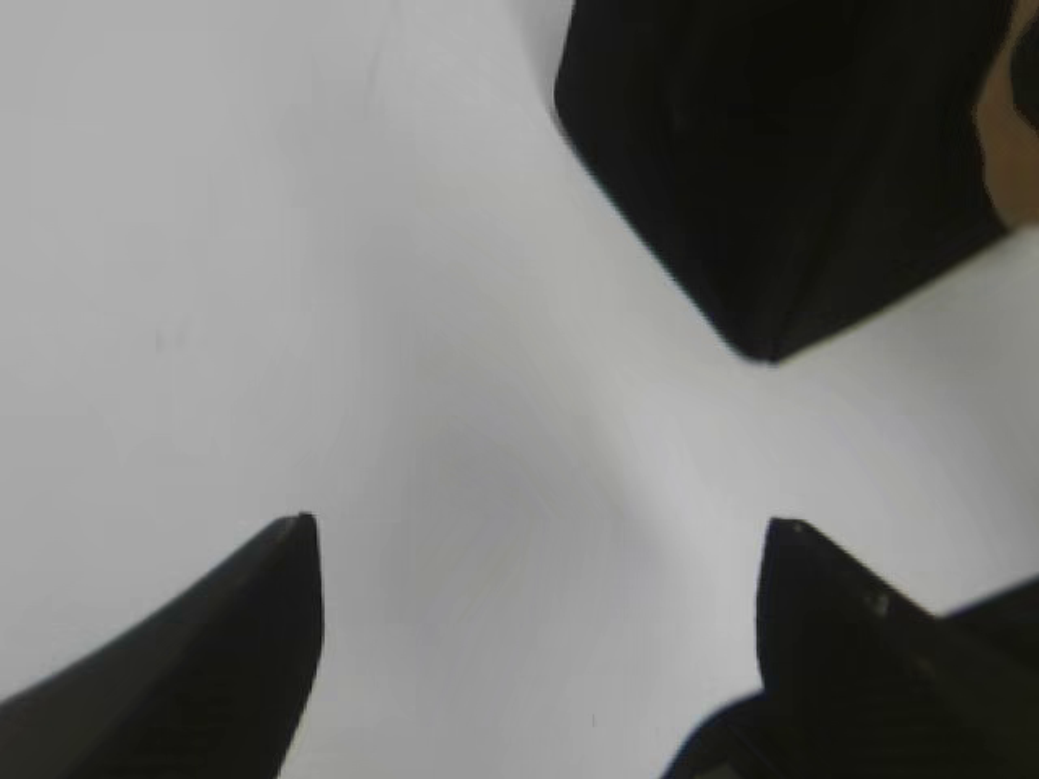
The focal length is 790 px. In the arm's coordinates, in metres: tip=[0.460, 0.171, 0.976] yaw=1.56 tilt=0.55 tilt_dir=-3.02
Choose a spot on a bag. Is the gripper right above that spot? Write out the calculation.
Bag: at (778, 180)
Where the gripper would land: (570, 539)
Gap right in the image ≈ 0.091 m
Gap up in the image ≈ 0.154 m
Image right, in the arm's axes = (cos(yaw), sin(yaw)) = (cos(1.56), sin(1.56)) = (0.011, 1.000)
Image up, in the arm's axes = (-sin(yaw), cos(yaw)) = (-1.000, 0.011)
Move = gap right × image right + gap up × image up = 0.091 × (0.011, 1.000) + 0.154 × (-1.000, 0.011) = (-0.153, 0.093) m
Target = tip + move = (0.460, 0.171) + (-0.153, 0.093) = (0.307, 0.264) m
Length of the move = √((-0.153)² + 0.093²) = 0.179 m
Lined up (within 0.02 m)? 0.179 ≥ 0.02, so no
